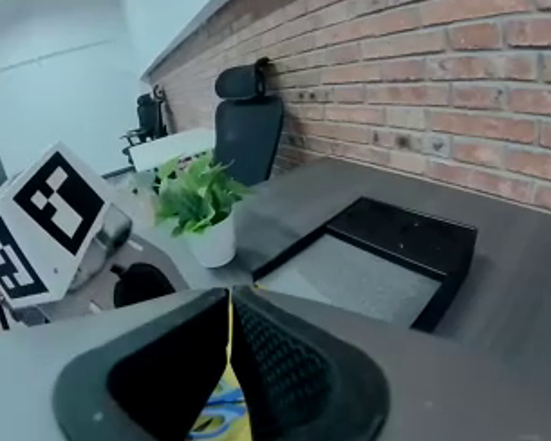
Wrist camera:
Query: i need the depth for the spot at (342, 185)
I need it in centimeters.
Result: 69.3 cm
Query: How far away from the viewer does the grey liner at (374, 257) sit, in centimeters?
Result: 36.8 cm
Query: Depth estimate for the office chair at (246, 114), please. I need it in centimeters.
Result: 98.6 cm
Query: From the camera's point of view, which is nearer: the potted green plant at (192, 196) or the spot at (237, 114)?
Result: the potted green plant at (192, 196)
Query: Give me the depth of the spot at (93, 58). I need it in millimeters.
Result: 2653 mm
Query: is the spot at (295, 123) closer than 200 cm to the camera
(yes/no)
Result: yes
